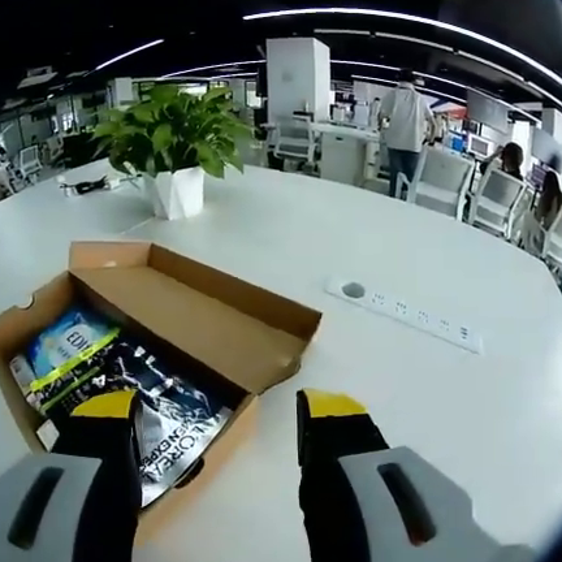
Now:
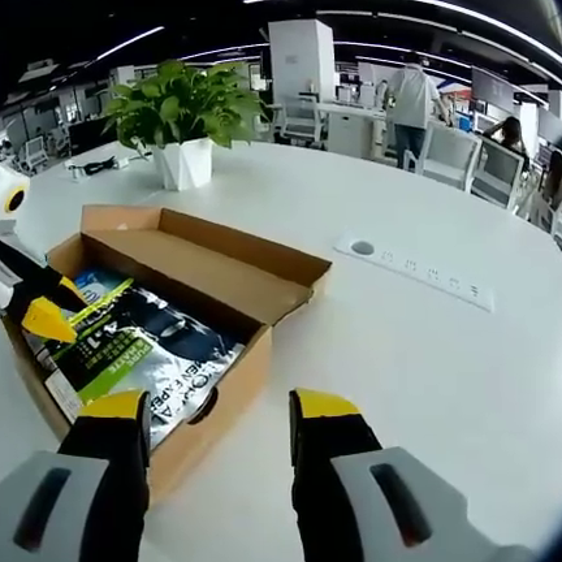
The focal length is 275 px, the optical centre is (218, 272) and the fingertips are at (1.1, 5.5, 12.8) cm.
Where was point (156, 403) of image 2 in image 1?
[145, 463]
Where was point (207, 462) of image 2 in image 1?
[196, 508]
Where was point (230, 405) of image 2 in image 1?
[218, 465]
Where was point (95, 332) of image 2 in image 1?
[83, 384]
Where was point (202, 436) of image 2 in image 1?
[190, 493]
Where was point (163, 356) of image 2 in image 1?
[152, 415]
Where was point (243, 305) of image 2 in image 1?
[231, 367]
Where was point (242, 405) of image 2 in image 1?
[230, 459]
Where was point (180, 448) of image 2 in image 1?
[168, 506]
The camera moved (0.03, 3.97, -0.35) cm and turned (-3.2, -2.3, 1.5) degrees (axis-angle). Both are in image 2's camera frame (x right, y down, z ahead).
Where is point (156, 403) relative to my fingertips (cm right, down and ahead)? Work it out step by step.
Same point in image 1: (145, 463)
Lens distortion: too large to triangulate
Estimated depth ≈ 17.4 cm
Right of the camera ≈ -4.4 cm
Down from the camera ≈ 9.2 cm
Offset = (right, down, depth) - fingertips = (-4.4, 9.2, 17.4) - (1.1, 5.5, 12.8) = (-5.5, 3.7, 4.6) cm
Between the fingers? no
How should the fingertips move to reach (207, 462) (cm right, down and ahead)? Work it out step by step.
Same point in image 1: (196, 508)
Lens distortion: too large to triangulate
Estimated depth ≈ 19.1 cm
Right of the camera ≈ -1.0 cm
Down from the camera ≈ 16.0 cm
Offset = (right, down, depth) - fingertips = (-1.0, 16.0, 19.1) - (1.1, 5.5, 12.8) = (-2.1, 10.5, 6.3) cm
Between the fingers? no
